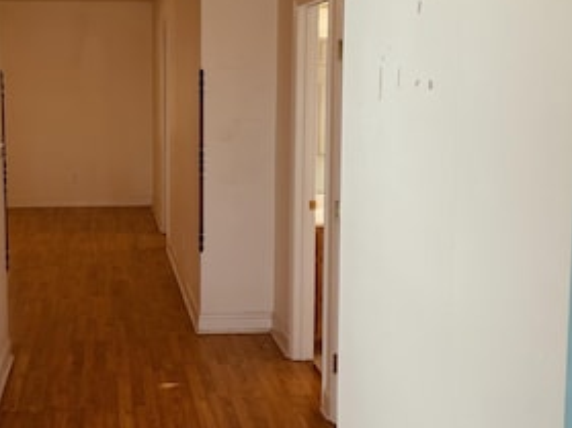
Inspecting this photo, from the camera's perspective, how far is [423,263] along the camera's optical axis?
5.59ft

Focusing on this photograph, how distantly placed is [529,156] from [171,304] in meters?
5.61

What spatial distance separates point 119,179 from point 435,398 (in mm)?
10100

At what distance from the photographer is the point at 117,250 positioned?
8.61m

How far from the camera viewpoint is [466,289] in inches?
59.1

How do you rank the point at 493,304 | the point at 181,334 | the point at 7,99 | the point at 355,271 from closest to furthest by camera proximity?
the point at 493,304 → the point at 355,271 → the point at 181,334 → the point at 7,99

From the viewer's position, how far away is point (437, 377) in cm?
163

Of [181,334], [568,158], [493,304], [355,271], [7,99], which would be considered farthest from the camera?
[7,99]

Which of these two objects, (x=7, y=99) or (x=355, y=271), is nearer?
(x=355, y=271)

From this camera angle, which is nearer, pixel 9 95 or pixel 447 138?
pixel 447 138

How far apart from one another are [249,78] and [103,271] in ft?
9.26

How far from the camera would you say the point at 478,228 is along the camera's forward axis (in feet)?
4.75

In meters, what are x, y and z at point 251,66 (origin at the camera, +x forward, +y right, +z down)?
(5.62, -0.22, -0.93)

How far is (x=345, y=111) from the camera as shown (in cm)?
223

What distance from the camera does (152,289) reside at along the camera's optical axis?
23.4ft

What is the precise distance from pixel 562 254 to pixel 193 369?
165 inches

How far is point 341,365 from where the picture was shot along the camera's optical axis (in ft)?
7.65

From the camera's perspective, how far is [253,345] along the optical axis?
5.69m

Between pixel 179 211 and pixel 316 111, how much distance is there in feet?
7.86

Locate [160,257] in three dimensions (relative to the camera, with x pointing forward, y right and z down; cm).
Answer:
(838, -119, 41)

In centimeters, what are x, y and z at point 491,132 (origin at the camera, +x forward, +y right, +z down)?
(139, 31, -12)

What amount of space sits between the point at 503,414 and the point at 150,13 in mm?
10225

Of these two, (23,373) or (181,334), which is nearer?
(23,373)
